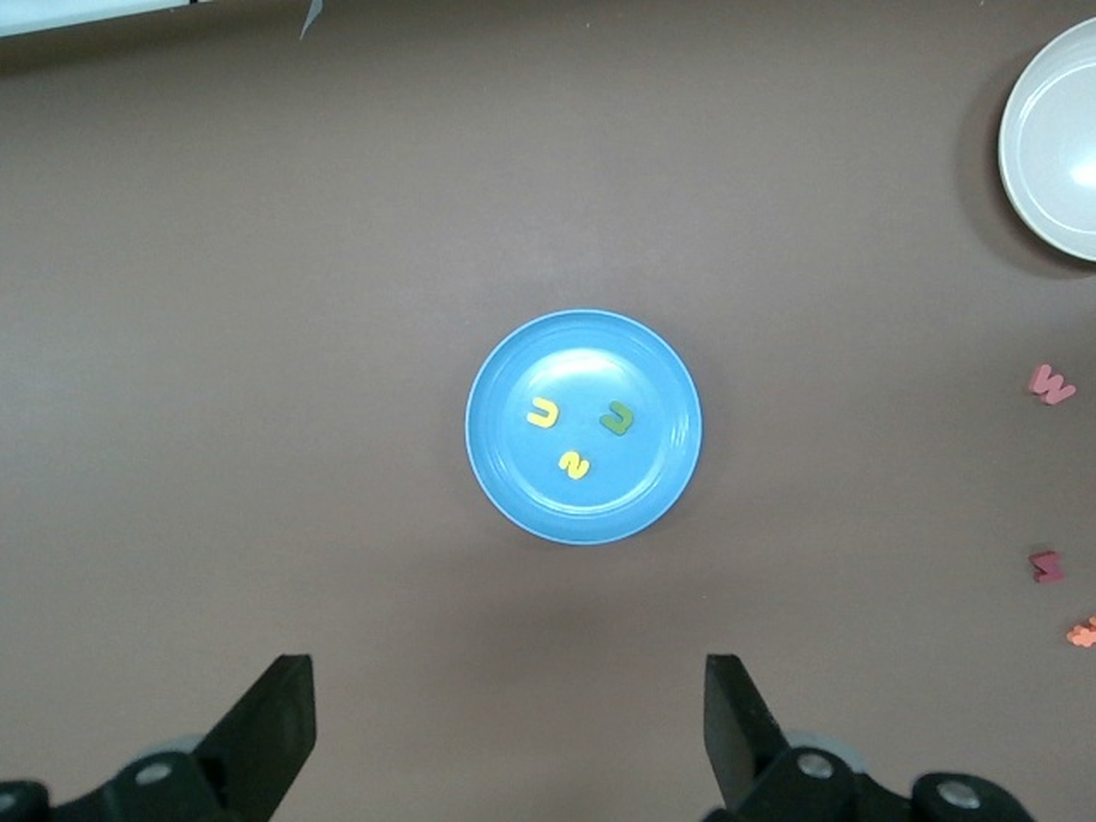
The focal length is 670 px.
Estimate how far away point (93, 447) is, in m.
0.60
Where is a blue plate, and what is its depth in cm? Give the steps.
Pixel: (584, 403)
Edges: (466, 427), (701, 427)
Size in pixels = 701 - 466 = 235 px
Real size ~ 19.7 cm
Depth = focal length * real size / size in pixels = 670 * 19.7 / 235 = 56.2 cm
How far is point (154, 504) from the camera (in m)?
0.60
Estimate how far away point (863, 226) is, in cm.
56.2
